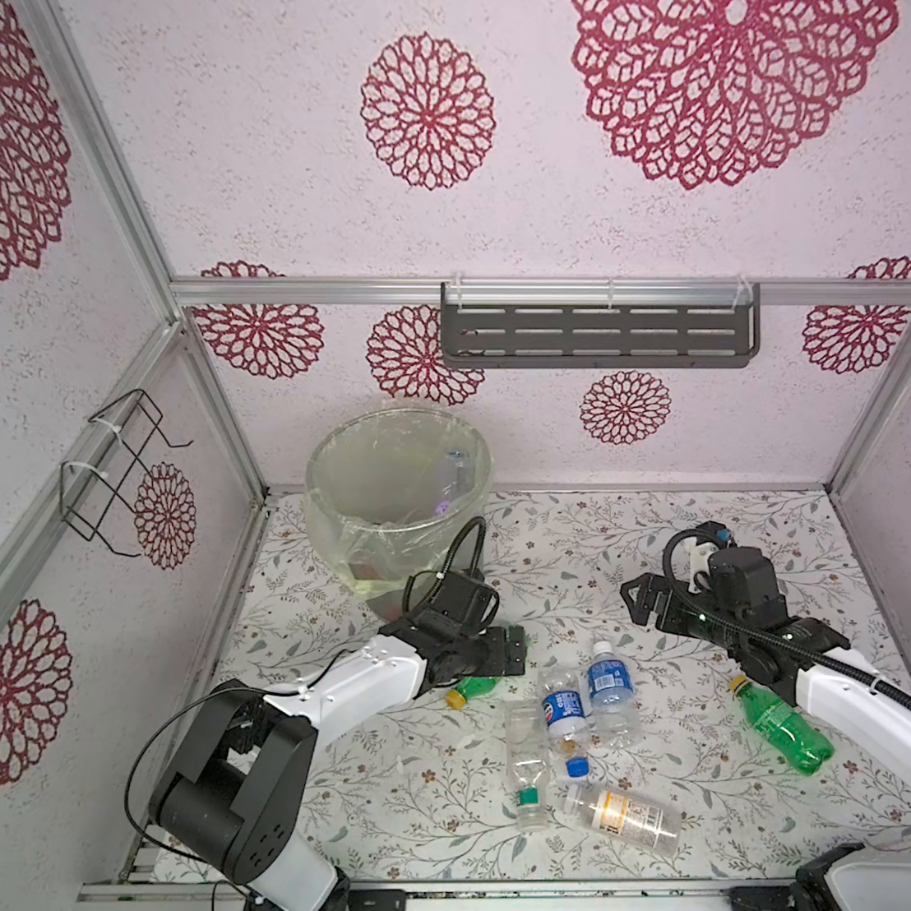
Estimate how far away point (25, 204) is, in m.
0.689
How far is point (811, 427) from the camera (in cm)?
117.2
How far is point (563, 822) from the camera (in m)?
0.830
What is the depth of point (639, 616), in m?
0.763
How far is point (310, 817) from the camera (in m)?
0.837
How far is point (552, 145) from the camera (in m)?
0.807
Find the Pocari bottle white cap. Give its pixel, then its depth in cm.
(612, 716), 93.4 cm
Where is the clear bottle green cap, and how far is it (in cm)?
(528, 716), 88.2 cm
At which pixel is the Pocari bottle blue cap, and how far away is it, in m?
(561, 701), 0.881 m
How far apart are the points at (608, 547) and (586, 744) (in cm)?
38.5
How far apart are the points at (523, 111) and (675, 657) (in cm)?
80.8
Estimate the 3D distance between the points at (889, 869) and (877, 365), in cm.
84.5
